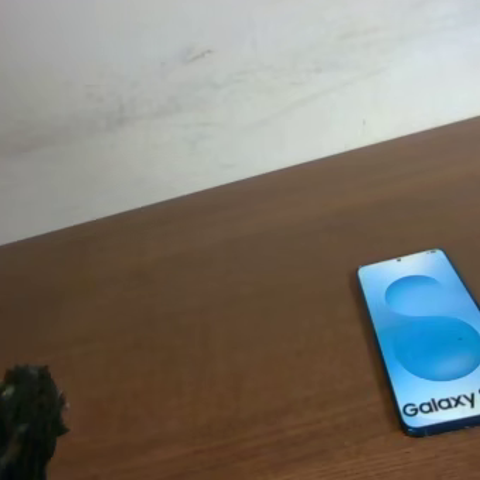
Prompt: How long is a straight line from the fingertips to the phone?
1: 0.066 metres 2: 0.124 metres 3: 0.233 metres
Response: 3: 0.233 metres

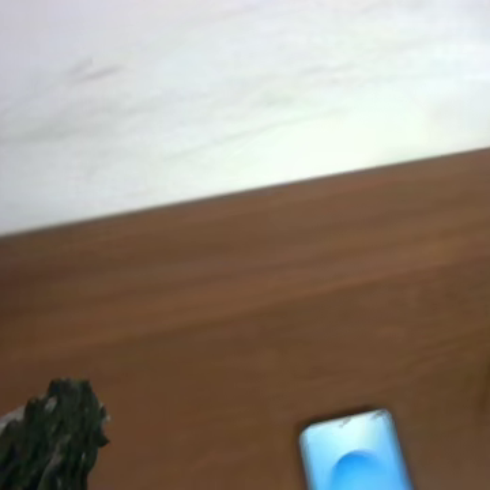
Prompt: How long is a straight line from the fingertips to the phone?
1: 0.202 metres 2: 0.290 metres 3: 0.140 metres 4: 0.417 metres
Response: 2: 0.290 metres

